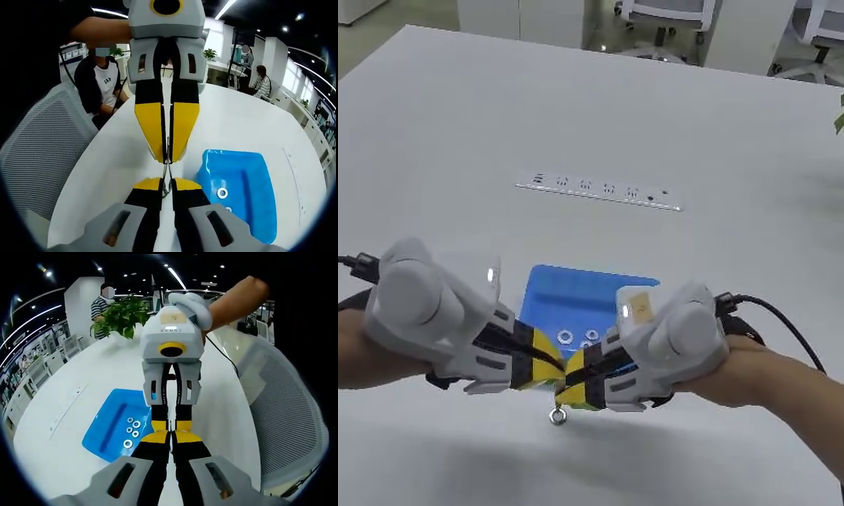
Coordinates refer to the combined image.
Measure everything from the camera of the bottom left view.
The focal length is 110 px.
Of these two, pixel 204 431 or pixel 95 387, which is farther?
pixel 95 387

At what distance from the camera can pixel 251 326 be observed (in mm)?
3559

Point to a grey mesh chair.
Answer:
(284, 411)

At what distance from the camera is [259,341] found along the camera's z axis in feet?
0.930

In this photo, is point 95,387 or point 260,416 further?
point 95,387

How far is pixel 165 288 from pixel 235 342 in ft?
13.945

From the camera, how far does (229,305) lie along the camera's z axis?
168 millimetres

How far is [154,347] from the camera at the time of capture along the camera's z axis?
103mm

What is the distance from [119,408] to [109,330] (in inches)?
21.60

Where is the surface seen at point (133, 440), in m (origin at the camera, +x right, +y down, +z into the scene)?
(-0.079, 0.126, 0.201)

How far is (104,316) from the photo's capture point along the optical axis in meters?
0.528

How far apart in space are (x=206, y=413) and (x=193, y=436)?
175 mm

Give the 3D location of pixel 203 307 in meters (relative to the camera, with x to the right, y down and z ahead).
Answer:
(0.035, -0.077, 0.094)

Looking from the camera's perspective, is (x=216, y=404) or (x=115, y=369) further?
(x=115, y=369)

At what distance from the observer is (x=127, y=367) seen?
0.444 metres

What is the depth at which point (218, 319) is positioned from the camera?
19.2 cm

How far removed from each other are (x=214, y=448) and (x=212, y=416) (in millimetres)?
82

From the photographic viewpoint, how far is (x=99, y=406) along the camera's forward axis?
28.0 cm
